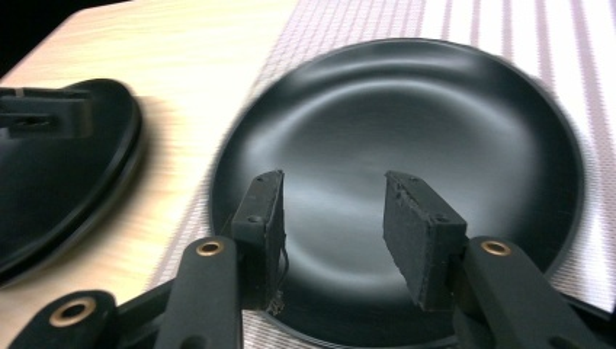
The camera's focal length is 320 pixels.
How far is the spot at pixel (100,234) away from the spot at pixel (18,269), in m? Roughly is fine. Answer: 0.05
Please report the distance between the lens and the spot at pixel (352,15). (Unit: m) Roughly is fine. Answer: 0.32
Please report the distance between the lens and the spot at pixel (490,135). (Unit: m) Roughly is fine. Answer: 0.20
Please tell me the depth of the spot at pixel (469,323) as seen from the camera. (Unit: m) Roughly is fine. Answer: 0.07
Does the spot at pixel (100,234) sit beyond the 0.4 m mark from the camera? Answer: no
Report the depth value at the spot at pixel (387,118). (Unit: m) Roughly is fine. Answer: 0.23
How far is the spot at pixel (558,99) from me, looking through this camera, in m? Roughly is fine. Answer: 0.20
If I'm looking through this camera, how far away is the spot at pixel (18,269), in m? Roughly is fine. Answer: 0.22
